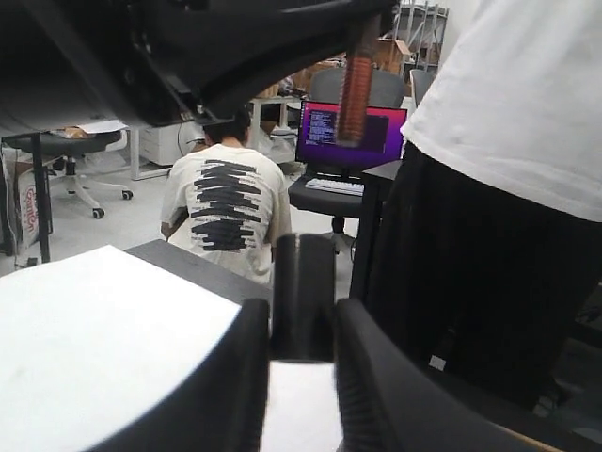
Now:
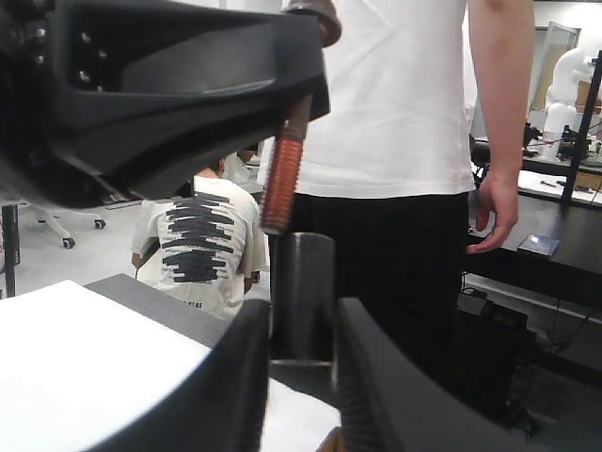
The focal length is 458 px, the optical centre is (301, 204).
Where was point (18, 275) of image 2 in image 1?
[52, 243]
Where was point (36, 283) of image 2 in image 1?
[71, 251]
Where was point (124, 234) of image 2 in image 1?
[152, 204]
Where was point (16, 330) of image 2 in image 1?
[63, 291]
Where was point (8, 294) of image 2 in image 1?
[43, 261]
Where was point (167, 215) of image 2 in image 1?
[195, 185]
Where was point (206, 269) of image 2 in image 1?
[234, 238]
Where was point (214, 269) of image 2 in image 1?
[243, 238]
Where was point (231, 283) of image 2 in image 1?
[259, 252]
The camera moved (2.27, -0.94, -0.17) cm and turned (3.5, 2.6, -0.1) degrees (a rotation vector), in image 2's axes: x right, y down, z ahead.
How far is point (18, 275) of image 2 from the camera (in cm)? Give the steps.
Same point in image 1: (52, 243)
Lens distortion: small
Without the rotation = (52, 243) rotated by (-3.5, -2.6, 0.1) degrees = (22, 272)
Shift in x = 22 − 18 = 4 px, too small to triangulate
Depth ≈ 223.5 cm
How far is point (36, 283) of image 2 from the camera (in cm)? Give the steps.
Same point in image 1: (71, 251)
Lens distortion: small
Without the rotation = (71, 251) rotated by (-3.5, -2.6, 0.1) degrees = (42, 281)
Shift in x = 42 − 36 = 6 px, too small to triangulate
Depth ≈ 216.7 cm
